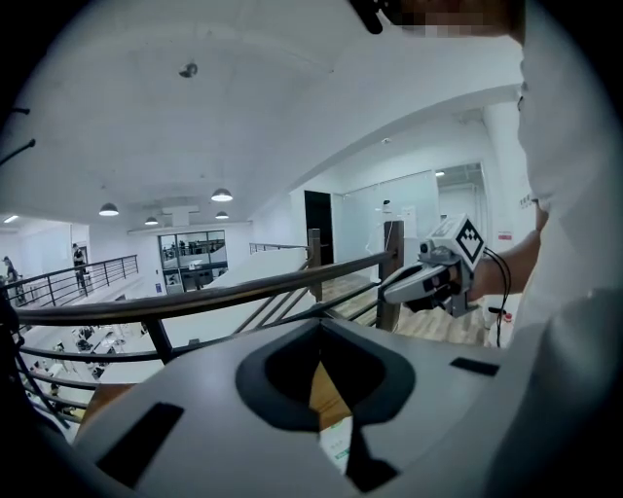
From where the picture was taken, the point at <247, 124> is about 89.8 inches away.
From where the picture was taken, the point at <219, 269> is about 246.7 inches away.
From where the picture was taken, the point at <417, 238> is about 107.1 inches away.
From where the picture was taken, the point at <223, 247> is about 246.3 inches away.
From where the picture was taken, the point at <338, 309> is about 93.9 inches away.
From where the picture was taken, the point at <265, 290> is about 22.7 inches away.
